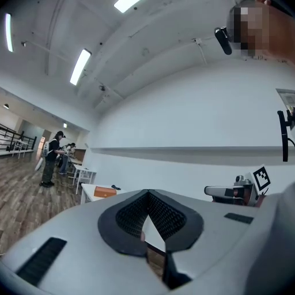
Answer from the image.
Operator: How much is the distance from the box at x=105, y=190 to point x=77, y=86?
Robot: Roughly 369.8cm in a straight line.
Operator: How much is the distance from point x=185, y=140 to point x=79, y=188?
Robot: Roughly 331.9cm in a straight line.
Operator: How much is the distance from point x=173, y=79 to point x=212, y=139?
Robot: Roughly 139.6cm in a straight line.
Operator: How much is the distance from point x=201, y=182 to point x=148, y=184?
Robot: Roughly 73.5cm in a straight line.
